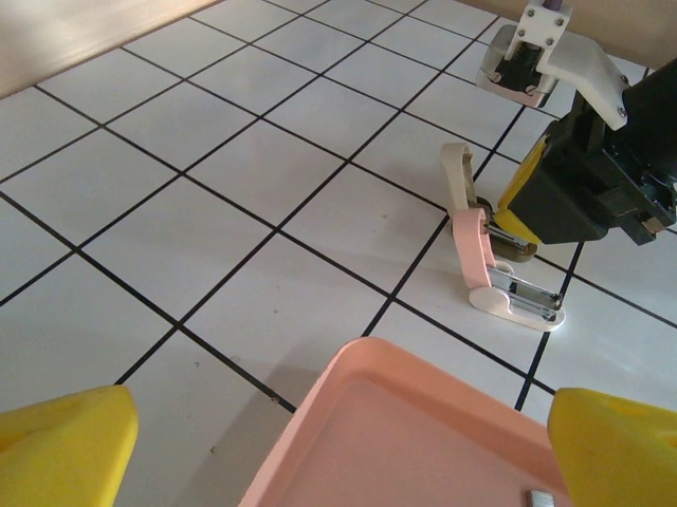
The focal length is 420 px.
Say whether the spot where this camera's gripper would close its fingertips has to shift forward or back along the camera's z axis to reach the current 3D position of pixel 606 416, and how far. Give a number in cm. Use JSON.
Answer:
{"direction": "back", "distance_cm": 1.7}

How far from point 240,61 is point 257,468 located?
407 mm

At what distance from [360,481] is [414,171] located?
25.1cm

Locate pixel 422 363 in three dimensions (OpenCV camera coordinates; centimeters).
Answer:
(4.4, 5.6, 21.5)

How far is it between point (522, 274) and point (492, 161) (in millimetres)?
128

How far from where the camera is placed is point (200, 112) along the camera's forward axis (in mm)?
396

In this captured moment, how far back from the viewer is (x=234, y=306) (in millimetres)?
276

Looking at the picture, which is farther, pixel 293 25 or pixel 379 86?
pixel 293 25

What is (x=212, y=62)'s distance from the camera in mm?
449

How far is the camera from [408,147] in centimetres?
38.9

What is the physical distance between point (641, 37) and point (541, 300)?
20.05 inches

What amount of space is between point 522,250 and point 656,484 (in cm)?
26.6

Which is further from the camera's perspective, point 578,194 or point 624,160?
point 578,194

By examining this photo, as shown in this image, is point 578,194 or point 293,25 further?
point 293,25

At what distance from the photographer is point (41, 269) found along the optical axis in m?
0.281

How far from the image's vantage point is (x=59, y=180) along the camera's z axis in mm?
331

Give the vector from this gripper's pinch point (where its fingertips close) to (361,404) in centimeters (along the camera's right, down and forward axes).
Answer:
(1.3, 5.1, 14.7)

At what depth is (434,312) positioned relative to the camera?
285 millimetres

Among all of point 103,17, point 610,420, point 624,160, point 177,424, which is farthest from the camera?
point 103,17

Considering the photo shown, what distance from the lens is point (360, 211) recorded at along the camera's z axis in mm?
335

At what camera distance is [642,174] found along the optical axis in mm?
209

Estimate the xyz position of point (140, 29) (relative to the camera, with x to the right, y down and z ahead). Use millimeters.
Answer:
(-224, -259, 472)

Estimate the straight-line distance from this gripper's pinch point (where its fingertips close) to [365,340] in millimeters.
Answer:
129

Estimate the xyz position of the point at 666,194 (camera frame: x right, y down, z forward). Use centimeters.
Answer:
(17.3, -3.2, 21.6)

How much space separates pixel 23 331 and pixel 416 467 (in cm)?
24.6

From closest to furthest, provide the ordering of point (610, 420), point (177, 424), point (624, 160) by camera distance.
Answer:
point (610, 420) → point (624, 160) → point (177, 424)

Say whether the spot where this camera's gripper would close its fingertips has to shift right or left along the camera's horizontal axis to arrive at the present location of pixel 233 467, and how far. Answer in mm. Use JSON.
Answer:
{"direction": "left", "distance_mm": 56}
